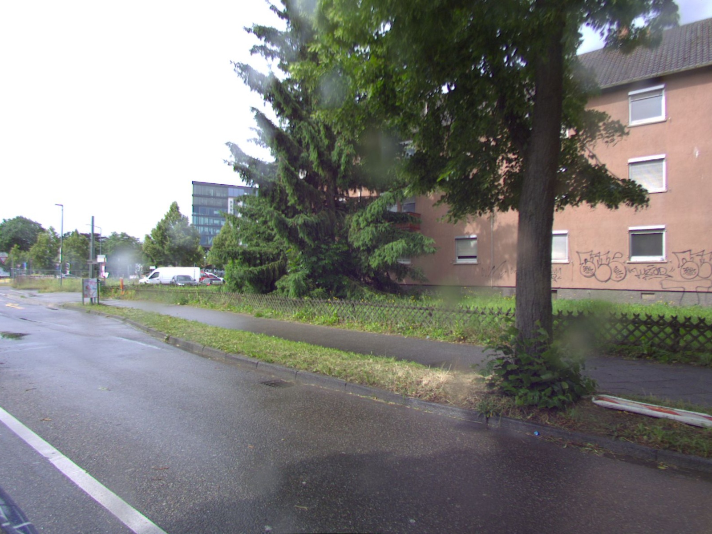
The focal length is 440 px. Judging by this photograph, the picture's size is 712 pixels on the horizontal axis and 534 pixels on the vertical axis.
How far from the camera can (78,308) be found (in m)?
19.7

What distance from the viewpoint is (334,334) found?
1076 centimetres

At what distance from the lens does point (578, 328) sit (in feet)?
28.9

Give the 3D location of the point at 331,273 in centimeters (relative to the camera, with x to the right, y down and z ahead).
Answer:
(-105, 25, 1850)

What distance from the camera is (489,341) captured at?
9.01 m

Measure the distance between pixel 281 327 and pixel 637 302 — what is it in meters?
15.0

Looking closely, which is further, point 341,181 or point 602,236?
point 602,236

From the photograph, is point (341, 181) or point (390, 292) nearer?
point (341, 181)

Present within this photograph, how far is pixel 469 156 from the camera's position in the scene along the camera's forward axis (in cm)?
535

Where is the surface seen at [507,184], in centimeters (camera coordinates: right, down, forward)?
(227, -121, 677)

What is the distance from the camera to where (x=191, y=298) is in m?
20.3

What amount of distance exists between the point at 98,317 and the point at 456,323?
13676mm

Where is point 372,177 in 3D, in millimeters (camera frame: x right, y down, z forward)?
(745, -3928, 20069)

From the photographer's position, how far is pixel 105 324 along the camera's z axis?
13614 mm

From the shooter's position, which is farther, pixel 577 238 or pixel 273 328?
pixel 577 238

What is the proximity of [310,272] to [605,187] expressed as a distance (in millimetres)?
12408

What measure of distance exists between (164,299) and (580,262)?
19.6 meters

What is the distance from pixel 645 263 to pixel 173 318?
60.0 feet

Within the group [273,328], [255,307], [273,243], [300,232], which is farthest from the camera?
[273,243]

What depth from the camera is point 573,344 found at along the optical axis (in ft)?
27.5

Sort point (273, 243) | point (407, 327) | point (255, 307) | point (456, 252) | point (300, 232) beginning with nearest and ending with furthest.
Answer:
1. point (407, 327)
2. point (255, 307)
3. point (300, 232)
4. point (273, 243)
5. point (456, 252)

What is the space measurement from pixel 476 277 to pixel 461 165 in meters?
17.7

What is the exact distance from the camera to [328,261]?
64.7 feet
